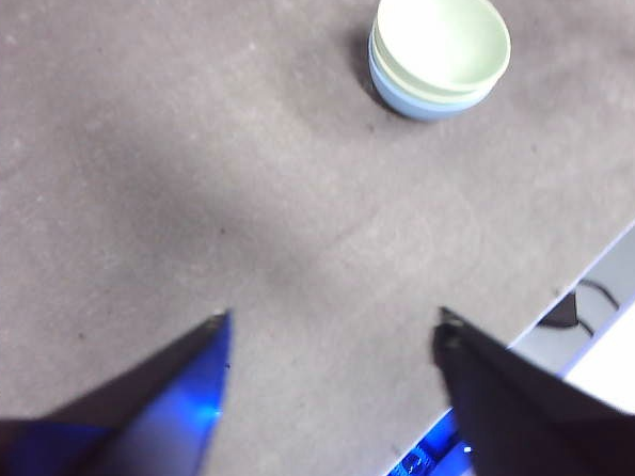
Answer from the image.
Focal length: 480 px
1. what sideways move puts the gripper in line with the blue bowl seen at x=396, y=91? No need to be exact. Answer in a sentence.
The lateral move that lines the hand up with the blue bowl is 63 millimetres right.
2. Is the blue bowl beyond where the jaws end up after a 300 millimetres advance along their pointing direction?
Yes.
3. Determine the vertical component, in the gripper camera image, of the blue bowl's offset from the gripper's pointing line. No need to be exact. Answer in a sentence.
The end-effector-frame vertical offset from the gripper line to the blue bowl comes out to 29 millimetres up.
